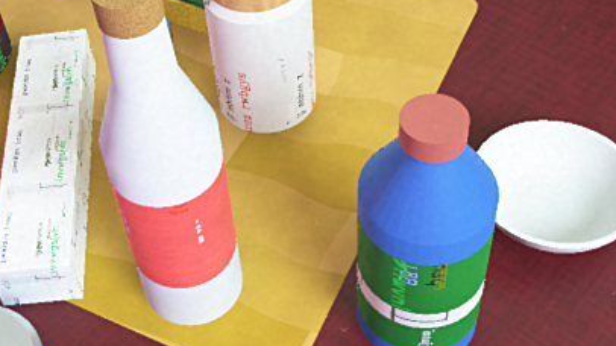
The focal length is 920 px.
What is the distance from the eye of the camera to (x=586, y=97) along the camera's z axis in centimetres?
64.2

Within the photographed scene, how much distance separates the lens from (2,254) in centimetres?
52.8

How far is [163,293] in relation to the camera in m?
0.52

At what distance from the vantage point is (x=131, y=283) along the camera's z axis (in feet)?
1.83

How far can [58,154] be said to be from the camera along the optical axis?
576mm

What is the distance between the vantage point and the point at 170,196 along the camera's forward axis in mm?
445
